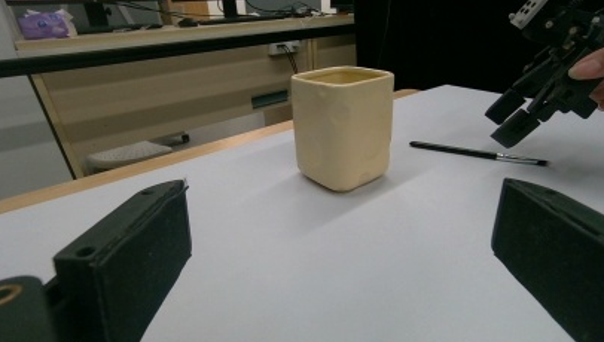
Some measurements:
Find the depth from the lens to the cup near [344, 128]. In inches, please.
11.4 in.
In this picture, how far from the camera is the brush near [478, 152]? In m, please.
0.381 m.
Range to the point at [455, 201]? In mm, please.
301 mm.
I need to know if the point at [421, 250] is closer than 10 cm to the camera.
No.
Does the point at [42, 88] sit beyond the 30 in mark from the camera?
Yes.
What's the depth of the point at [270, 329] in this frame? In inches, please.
7.6 in.
